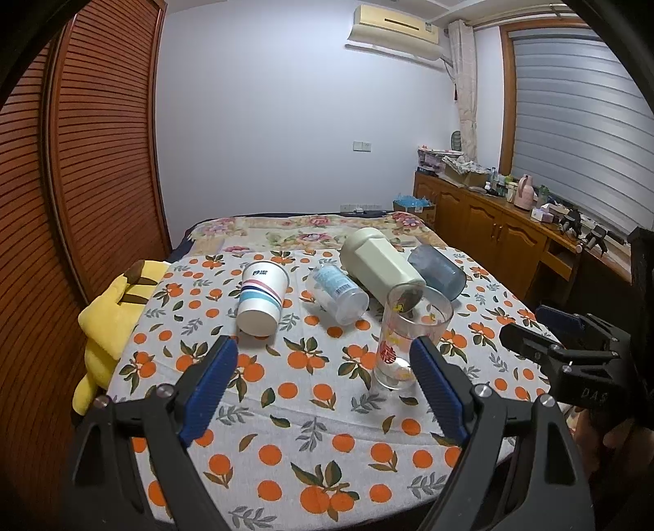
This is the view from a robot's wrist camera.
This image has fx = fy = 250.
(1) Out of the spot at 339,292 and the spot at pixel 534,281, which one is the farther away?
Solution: spot at pixel 534,281
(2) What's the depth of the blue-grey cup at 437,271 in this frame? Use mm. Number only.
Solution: 377
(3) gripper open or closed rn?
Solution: Open
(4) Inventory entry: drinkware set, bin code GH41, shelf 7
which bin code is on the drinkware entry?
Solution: GH41
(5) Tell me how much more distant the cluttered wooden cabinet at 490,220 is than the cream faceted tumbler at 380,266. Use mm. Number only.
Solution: 1064
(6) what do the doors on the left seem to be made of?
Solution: They look like reddish-brown slatted wood.
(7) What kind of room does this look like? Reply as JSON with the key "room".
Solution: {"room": "bedroom"}
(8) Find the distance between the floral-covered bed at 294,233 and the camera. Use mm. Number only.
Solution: 1304
